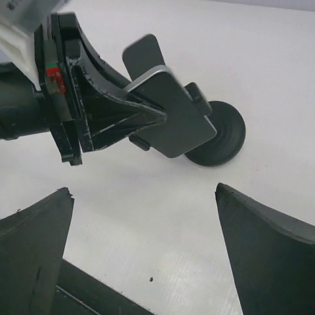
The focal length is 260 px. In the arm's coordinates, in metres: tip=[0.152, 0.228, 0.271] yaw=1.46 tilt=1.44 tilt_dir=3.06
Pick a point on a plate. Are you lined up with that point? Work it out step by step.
Plate: pixel (178, 120)
Spot straight below the gripper: (179, 266)
Offset right in the image ≈ 0.022 m
Offset up in the image ≈ 0.114 m
Image right, in the arm's axes = (cos(yaw), sin(yaw)) = (cos(1.46), sin(1.46)) = (0.111, 0.994)
Image up, in the arm's axes = (-sin(yaw), cos(yaw)) = (-0.994, 0.111)
Move = offset right · image right + offset up · image up = 0.022 · (0.111, 0.994) + 0.114 · (-0.994, 0.111) = (-0.111, 0.035) m
Goal = tip + move = (0.152, 0.228) + (-0.111, 0.035) = (0.041, 0.263) m
Distance to move = √((-0.111)² + 0.035²) = 0.116 m
Lined up (within 0.02 m)? 0.116 ≥ 0.02, so no
